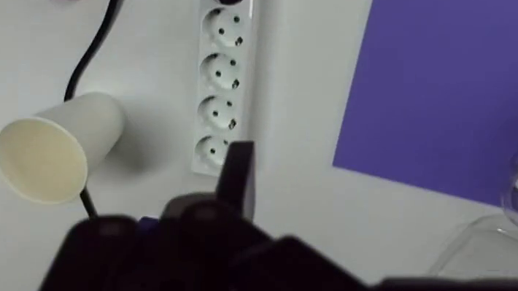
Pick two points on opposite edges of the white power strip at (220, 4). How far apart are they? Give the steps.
Real size ≈ 5.5 cm
Endpoints: (199, 2), (258, 8)
Apparent size = sqrt((258 - 199)^2 + (8 - 2)^2) = 59 px
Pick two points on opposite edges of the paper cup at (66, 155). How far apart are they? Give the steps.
Real size ≈ 8.0 cm
Endpoints: (49, 109), (80, 191)
Apparent size = sqrt((80 - 49)^2 + (191 - 109)^2) = 88 px
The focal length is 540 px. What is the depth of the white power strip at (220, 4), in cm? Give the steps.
Depth = focal length * real size / apparent size = 540 * 5.5 / 59 = 50.3 cm
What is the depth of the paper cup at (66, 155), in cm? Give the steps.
Depth = focal length * real size / apparent size = 540 * 8.0 / 88 = 49.1 cm
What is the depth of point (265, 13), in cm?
50.9
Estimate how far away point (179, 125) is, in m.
0.562
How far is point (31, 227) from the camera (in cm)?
63.8
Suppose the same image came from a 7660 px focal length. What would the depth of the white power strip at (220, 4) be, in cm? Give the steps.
Depth = focal length * real size / apparent size = 7660 * 5.5 / 59 = 714.1 cm
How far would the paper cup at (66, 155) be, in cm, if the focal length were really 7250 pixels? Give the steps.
Depth = focal length * real size / apparent size = 7250 * 8.0 / 88 = 659.1 cm
